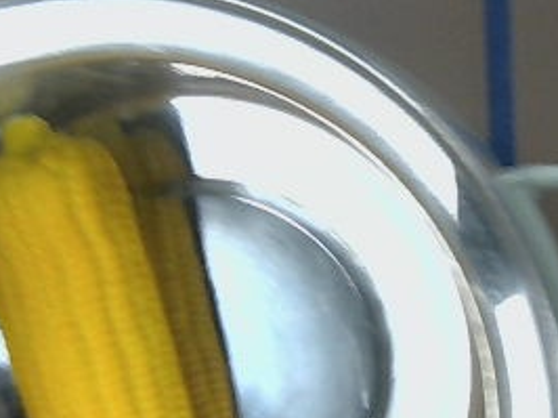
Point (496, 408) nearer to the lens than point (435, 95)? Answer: Yes
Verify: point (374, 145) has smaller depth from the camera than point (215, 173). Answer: Yes
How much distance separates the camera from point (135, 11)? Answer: 24.3cm
